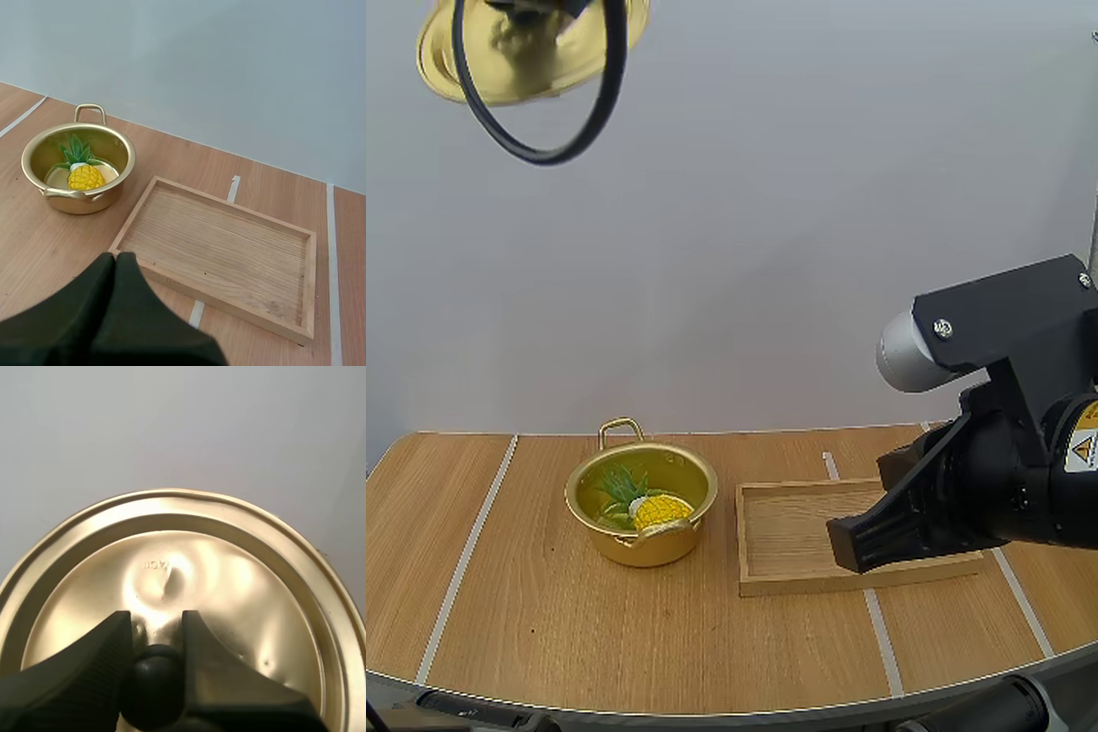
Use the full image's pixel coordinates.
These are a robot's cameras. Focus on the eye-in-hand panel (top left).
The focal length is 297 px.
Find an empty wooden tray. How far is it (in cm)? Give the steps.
Location: (221, 252)
Opposite edges: (130, 214), (315, 291)
Apparent size = sqrt((315 - 130)**2 + (291 - 214)**2) = 200 px
Physical size ~ 26.0 cm
Distance = focal length * physical size / apparent size = 297 * 26.0 / 200 = 38.6 cm
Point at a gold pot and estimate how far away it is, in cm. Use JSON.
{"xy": [66, 202], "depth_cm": 41.3}
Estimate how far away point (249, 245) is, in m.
0.424
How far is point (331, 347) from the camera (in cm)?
34.5
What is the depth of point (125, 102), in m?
0.596
